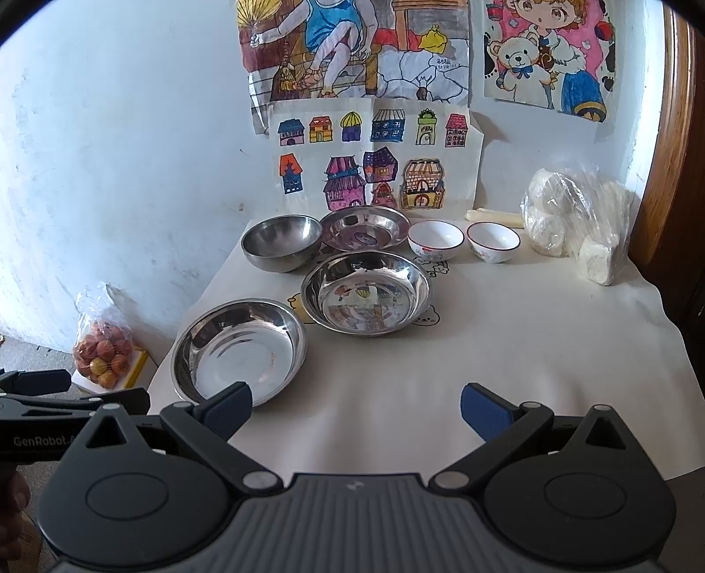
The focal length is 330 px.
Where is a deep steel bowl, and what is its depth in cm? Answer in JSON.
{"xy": [282, 240], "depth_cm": 49.6}
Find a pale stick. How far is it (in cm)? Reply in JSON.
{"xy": [494, 216], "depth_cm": 54.5}
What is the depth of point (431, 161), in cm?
52.0
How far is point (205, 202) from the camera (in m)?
0.61
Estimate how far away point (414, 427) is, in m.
0.30
